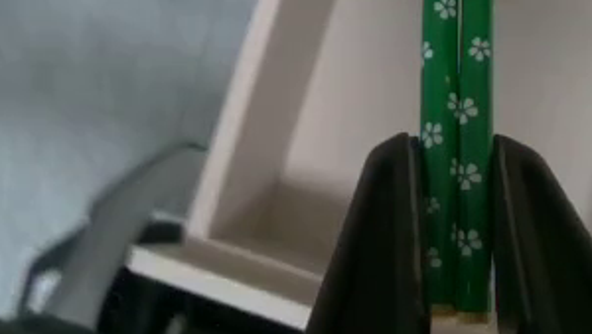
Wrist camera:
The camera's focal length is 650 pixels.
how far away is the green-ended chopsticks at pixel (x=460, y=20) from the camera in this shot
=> 13.8 centimetres.
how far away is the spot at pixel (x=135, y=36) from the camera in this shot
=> 111.0 centimetres.
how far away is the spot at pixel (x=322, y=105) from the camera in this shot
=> 65.5 centimetres.
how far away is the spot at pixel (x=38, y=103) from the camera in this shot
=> 116.0 centimetres.
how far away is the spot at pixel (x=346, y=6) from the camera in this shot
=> 64.9 centimetres.
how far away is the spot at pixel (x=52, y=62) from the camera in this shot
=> 115.3 centimetres.
